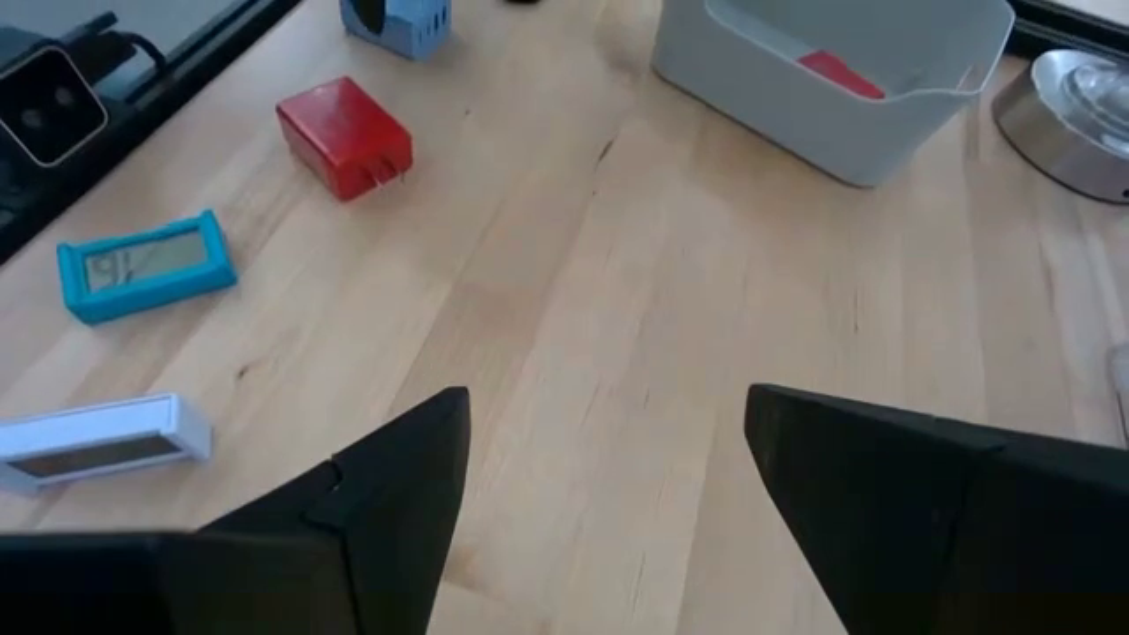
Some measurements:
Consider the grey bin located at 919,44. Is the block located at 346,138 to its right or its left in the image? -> left
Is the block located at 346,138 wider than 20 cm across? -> no
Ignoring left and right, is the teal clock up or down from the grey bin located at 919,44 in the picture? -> down
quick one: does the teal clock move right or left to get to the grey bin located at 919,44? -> right
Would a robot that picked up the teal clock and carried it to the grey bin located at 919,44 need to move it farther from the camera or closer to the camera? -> farther
